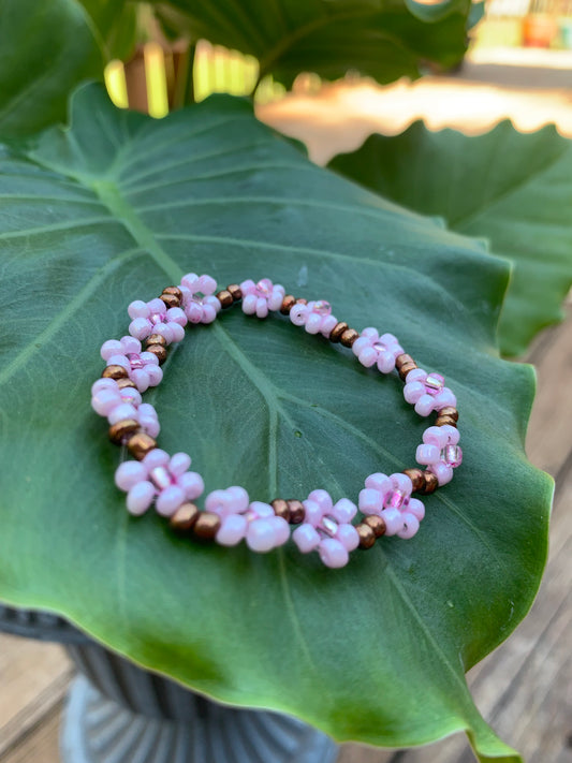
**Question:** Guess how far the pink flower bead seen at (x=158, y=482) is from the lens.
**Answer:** 6.2 in, roughly.

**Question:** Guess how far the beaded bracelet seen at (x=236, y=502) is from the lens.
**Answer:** 6.2 in, roughly.

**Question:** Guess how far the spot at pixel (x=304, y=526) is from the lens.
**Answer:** 6.3 in, roughly.

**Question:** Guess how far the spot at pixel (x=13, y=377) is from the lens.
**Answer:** 6.8 in, roughly.

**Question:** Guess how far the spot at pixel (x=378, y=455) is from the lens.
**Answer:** 7.0 in, roughly.

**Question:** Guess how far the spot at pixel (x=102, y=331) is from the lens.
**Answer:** 7.3 in, roughly.

